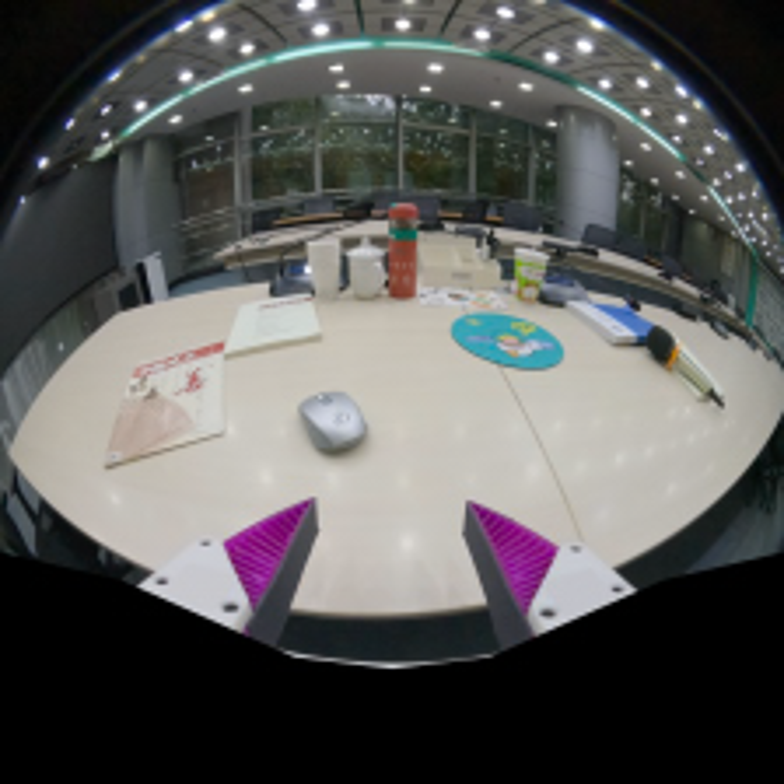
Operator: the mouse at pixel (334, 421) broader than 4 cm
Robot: yes
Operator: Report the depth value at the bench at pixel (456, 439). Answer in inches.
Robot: I'd estimate 13 in.
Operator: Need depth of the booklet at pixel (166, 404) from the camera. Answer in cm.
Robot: 37 cm or so.
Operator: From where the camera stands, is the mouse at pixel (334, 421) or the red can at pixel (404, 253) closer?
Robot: The nearer one is the mouse.
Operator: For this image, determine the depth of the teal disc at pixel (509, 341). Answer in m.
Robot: 0.53 m or so.
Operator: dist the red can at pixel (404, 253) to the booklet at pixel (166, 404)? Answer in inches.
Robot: Close to 22 in.
